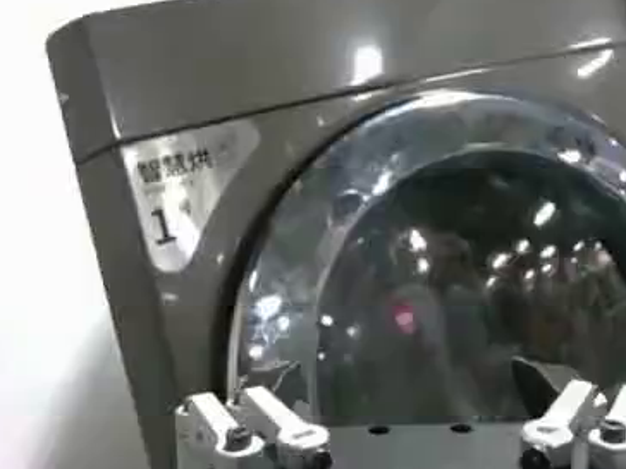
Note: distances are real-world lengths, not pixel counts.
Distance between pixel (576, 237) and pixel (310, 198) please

295 mm

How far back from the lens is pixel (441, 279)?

581 mm

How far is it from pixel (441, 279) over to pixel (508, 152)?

146 mm

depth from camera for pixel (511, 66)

585 mm

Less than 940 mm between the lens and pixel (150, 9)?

Yep

